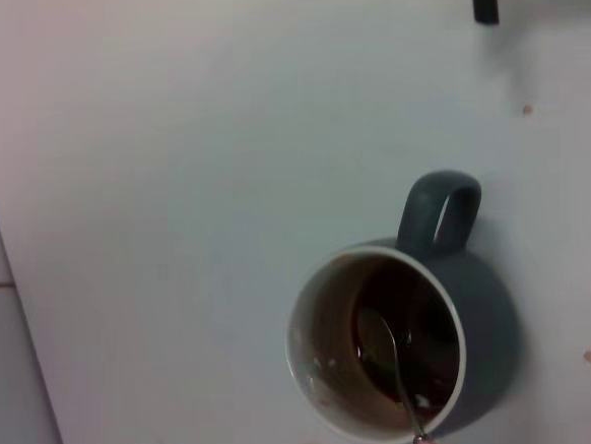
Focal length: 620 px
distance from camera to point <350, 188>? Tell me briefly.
The distance from the camera to point <350, 188> is 356 mm.
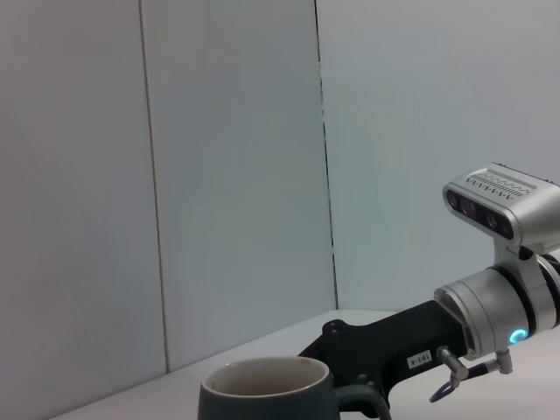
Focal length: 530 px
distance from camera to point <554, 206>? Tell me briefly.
The distance from the camera to point <554, 206> is 372 mm.
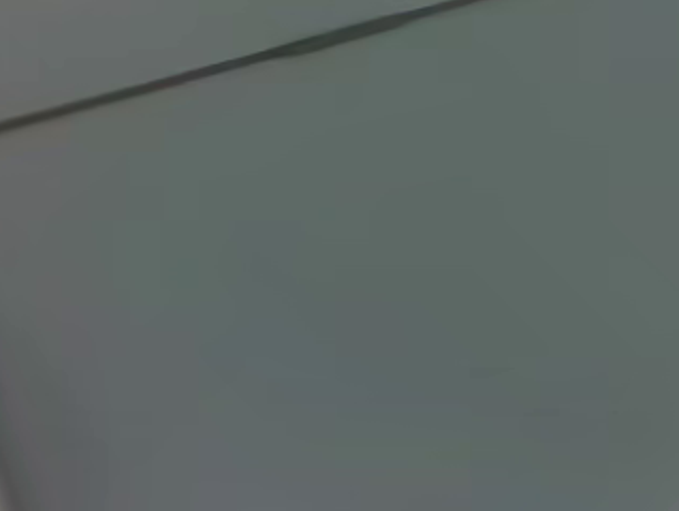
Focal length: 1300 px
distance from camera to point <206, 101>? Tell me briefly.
The distance from the camera to point <206, 101> is 523 mm.
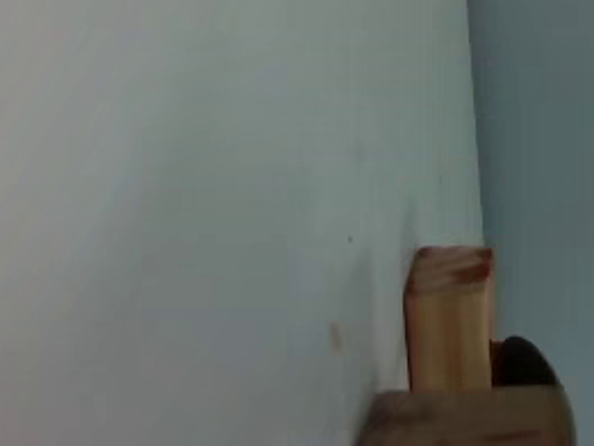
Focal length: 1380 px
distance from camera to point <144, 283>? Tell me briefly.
The distance from the camera to point <144, 283> is 114 mm.
